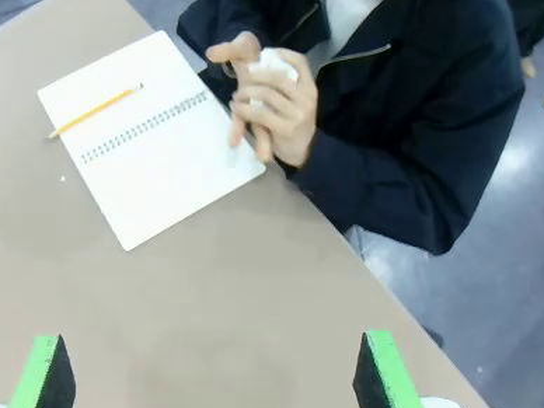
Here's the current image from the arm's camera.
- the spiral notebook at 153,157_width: 21 cm
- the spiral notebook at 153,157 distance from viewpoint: 65 cm
